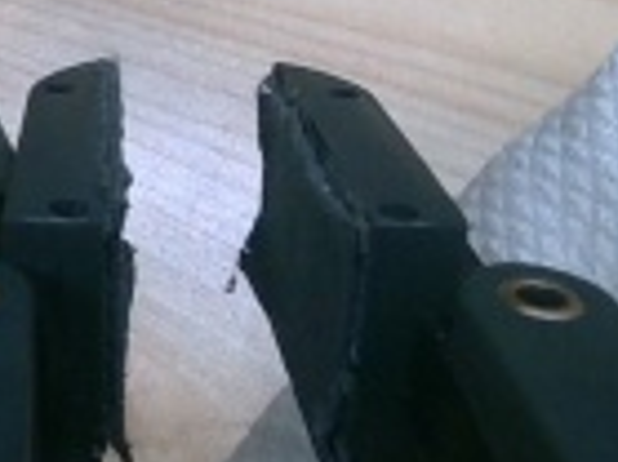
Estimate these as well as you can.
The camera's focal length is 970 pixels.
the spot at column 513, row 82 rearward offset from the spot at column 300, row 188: 87 mm
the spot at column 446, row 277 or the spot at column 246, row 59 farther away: the spot at column 246, row 59
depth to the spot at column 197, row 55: 182 mm
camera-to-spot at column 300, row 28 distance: 185 mm
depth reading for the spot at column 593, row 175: 122 mm
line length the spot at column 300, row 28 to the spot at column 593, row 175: 79 mm
